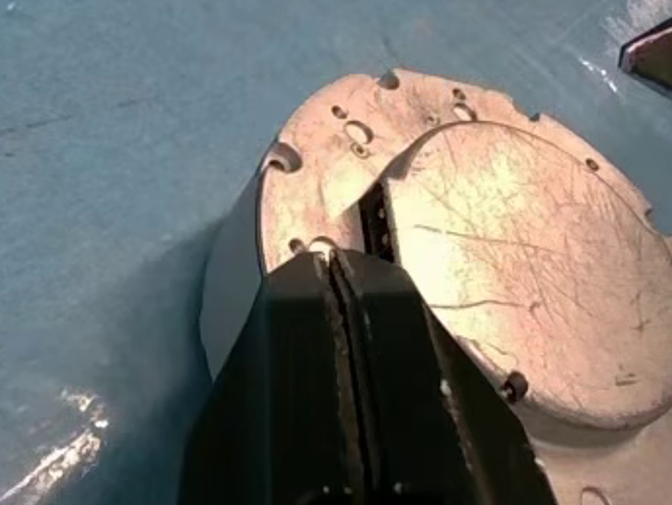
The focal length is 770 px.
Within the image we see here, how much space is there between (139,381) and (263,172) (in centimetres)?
4.5

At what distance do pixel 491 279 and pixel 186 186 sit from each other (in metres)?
0.073

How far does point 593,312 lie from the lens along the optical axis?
11.8 centimetres

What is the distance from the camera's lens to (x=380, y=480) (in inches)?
2.54

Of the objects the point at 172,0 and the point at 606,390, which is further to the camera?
the point at 172,0

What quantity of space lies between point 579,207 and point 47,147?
9.9 centimetres

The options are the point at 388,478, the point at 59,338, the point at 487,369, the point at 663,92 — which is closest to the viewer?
the point at 388,478

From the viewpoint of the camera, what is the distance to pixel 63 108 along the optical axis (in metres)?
0.153

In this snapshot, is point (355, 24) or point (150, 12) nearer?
point (150, 12)

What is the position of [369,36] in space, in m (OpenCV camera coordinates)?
(0.010, -0.063, 0.223)

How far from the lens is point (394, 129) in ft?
0.430

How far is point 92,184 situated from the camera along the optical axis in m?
0.148

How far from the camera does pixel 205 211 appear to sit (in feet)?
0.519

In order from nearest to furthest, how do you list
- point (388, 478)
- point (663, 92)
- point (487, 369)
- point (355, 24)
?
point (388, 478), point (487, 369), point (663, 92), point (355, 24)

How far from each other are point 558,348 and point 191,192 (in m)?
0.081

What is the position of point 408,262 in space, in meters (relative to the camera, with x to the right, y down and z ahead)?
(0.010, 0.001, 0.108)

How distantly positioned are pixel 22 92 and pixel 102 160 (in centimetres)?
2.2

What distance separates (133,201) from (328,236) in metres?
0.056

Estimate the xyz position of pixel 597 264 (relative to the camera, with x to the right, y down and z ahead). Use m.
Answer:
(0.040, 0.002, 0.123)

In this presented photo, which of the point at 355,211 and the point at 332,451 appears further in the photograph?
the point at 355,211

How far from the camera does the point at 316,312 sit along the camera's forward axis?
0.080m

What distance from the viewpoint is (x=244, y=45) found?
0.191 m

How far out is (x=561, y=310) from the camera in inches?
4.54
